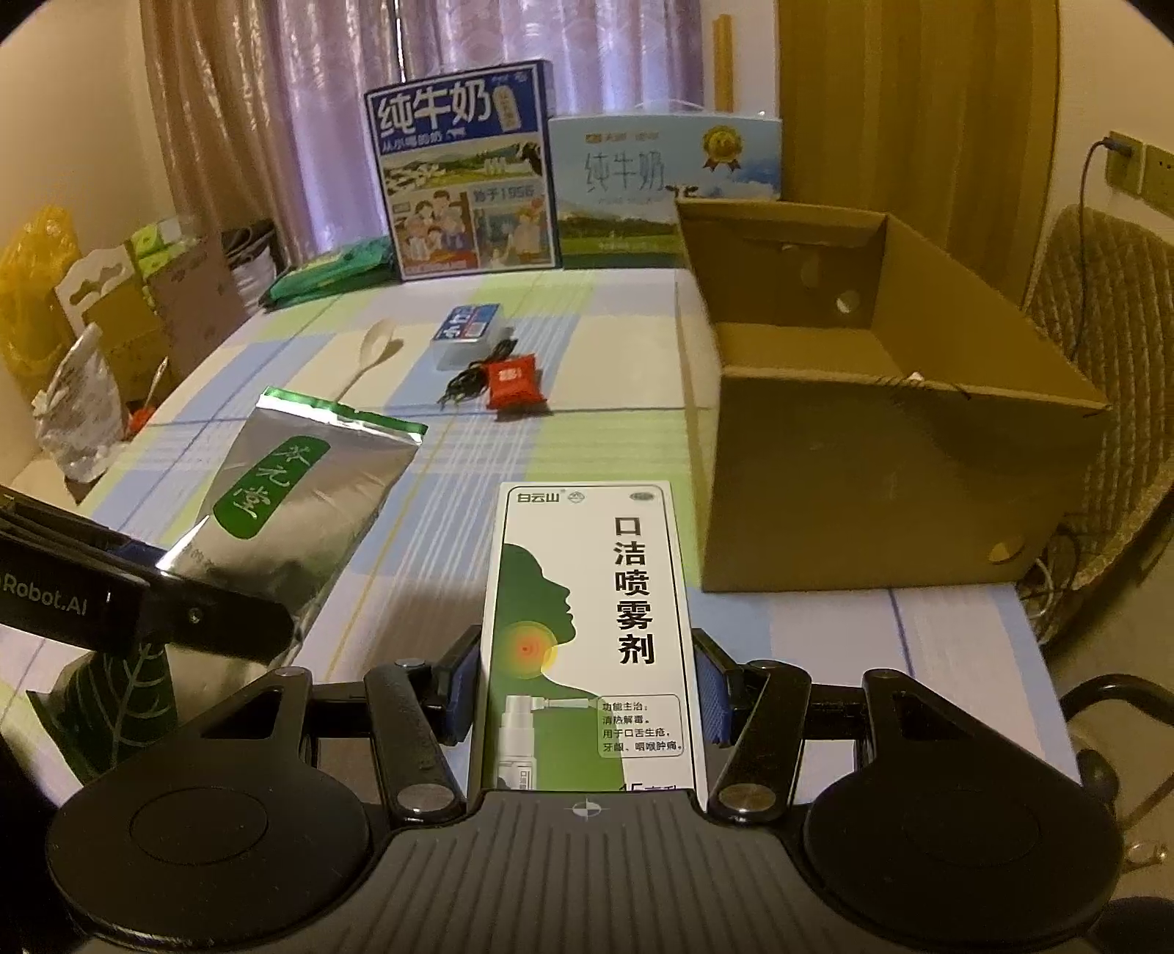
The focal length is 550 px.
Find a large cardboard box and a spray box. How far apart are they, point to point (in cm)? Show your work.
Large cardboard box: at (886, 425), depth ≈ 20.1 cm
Spray box: at (588, 674), depth ≈ 12.1 cm
Difference in the image plane ≈ 14.2 cm
Depth difference = 20.1 - 12.1 = 8.0 cm
Total distance = sqrt(difference in the image plane^2 + depth difference^2) = sqrt(14.2^2 + 8.0^2) = 16.3 cm
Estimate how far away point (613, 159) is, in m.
0.547
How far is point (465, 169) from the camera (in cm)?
56.9
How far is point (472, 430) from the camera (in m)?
0.414
